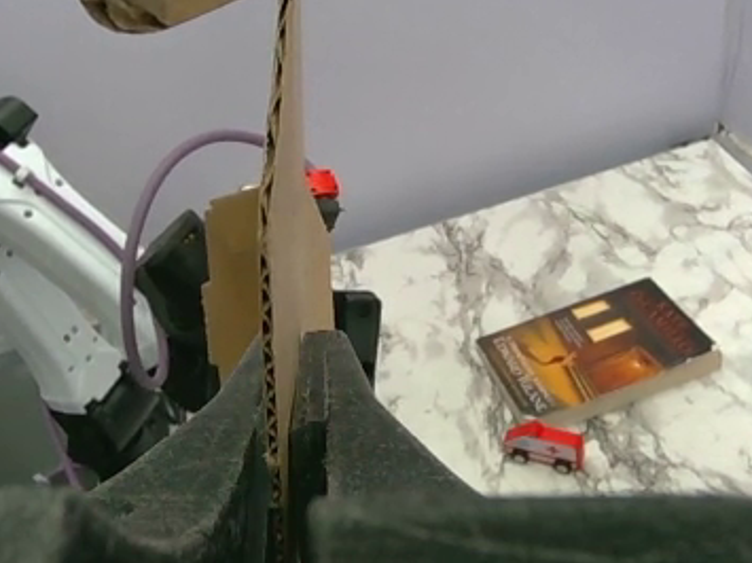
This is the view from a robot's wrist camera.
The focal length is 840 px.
1. Is the horizontal gap from the dark book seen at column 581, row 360 to the left edge bigger than half the image width?
yes
2. A person stands in front of the camera, facing it. Which of their hands, right or left, is nearer to the dark book?
left
